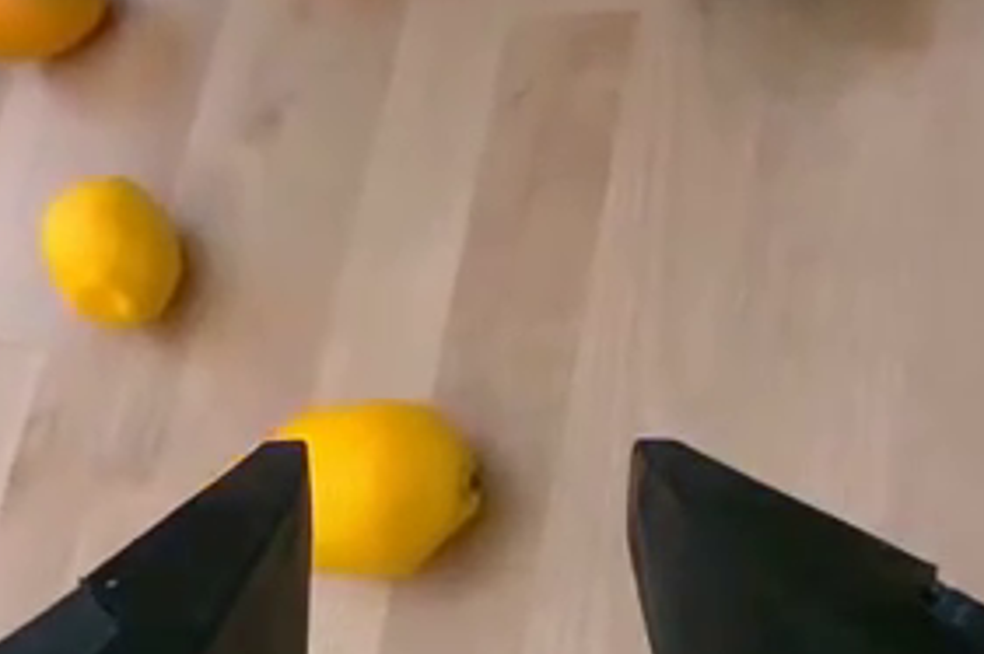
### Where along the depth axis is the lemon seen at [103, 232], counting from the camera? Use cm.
42.1 cm

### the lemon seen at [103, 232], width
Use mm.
51 mm

